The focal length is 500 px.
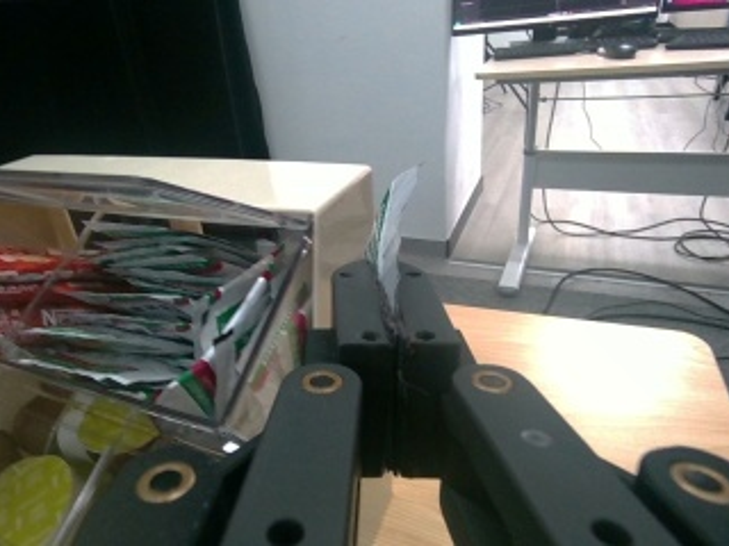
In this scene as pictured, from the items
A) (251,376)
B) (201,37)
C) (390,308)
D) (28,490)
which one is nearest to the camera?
(390,308)

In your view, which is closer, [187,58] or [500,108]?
[187,58]

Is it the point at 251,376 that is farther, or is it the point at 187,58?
the point at 187,58

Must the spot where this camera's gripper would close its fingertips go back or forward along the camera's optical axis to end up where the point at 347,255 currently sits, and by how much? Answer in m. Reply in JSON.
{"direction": "forward", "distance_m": 0.122}

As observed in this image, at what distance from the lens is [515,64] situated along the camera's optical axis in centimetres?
152.8

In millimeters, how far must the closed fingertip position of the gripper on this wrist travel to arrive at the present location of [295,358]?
111

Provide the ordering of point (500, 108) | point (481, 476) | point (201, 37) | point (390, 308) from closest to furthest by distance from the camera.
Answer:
point (481, 476) < point (390, 308) < point (201, 37) < point (500, 108)

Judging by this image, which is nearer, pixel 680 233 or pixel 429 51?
pixel 429 51

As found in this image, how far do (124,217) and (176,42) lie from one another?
1727 mm

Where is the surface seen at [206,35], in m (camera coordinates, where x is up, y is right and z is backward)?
(0.814, -0.542, -1.654)

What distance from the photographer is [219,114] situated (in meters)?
1.774

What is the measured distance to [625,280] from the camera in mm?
1799

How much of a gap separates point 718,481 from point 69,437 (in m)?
0.373

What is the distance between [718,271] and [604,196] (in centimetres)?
73.5

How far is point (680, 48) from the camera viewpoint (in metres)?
1.421

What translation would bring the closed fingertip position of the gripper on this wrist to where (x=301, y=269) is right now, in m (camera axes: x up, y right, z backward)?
(0.008, -0.028, -0.093)

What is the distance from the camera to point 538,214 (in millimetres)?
2329

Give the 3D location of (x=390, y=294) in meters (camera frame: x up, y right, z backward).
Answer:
(-0.004, 0.005, -0.097)

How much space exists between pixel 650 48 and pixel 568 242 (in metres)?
0.805

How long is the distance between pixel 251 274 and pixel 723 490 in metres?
0.205

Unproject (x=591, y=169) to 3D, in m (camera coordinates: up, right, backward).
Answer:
(0.369, 0.804, -1.809)

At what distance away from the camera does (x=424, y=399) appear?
80 mm

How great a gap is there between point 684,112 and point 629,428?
370.4cm

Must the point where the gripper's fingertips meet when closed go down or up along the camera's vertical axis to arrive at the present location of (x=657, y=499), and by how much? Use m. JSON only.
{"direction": "down", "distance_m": 0.018}

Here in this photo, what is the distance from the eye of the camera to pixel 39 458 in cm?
29.0

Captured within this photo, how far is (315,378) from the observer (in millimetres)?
71

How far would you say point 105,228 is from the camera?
0.249 meters
